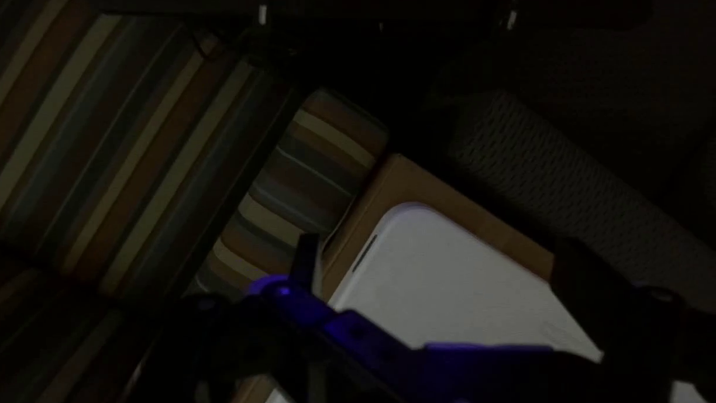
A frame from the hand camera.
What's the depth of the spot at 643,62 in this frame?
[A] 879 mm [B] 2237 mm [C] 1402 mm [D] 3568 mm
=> A
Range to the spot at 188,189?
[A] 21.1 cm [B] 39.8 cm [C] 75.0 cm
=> C
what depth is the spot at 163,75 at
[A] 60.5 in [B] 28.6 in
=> B
